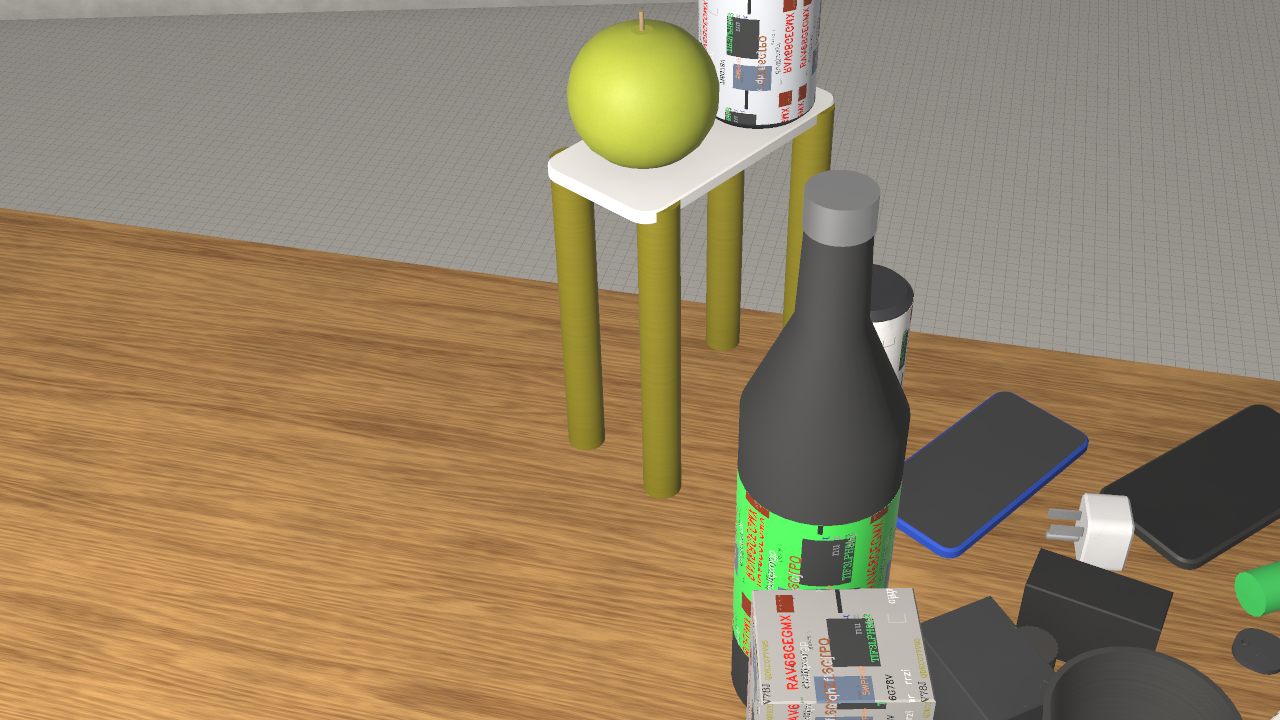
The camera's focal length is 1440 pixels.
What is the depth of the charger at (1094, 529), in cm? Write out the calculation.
Real size ~ 4.4 cm
Opposite edges: (1051, 525), (1133, 534)
Size in pixels = sqrt((1133 - 1051)**2 + (534 - 525)**2) = 82 px
Depth = focal length * real size / size in pixels = 1440 * 4.4 / 82 = 77.3 cm
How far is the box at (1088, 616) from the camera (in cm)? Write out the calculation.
Real size ~ 6.9 cm
Opposite edges: (1023, 595), (1158, 640)
Size in pixels = sqrt((1158 - 1023)**2 + (640 - 595)**2) = 142 px
Depth = focal length * real size / size in pixels = 1440 * 6.9 / 142 = 70.0 cm
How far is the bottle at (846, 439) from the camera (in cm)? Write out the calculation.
Real size ~ 7.2 cm
Opposite edges: (739, 436), (906, 442)
Size in pixels = sqrt((906 - 739)**2 + (442 - 436)**2) = 167 px
Depth = focal length * real size / size in pixels = 1440 * 7.2 / 167 = 62.1 cm
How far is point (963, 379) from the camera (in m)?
0.943
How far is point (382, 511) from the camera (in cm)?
85.9
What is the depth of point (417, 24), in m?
3.144
